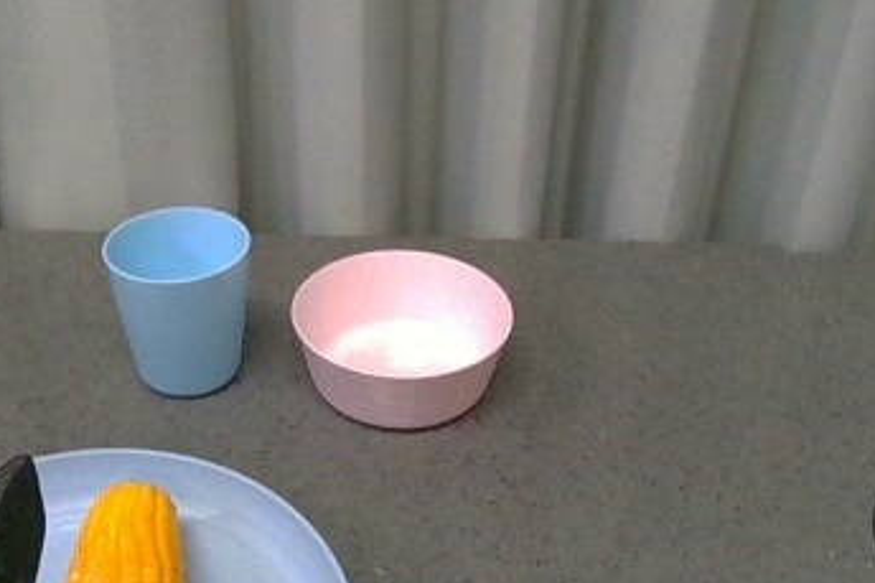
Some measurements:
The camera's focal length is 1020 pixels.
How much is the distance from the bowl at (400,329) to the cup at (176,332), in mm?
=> About 142 mm apart.
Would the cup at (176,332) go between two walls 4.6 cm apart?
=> no
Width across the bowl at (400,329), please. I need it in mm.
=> Around 111 mm across.
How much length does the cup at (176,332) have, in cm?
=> Around 10.5 cm, longest side.
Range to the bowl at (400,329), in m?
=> The depth is 0.601 m.
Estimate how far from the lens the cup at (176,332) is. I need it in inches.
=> I'd estimate 20.6 in.
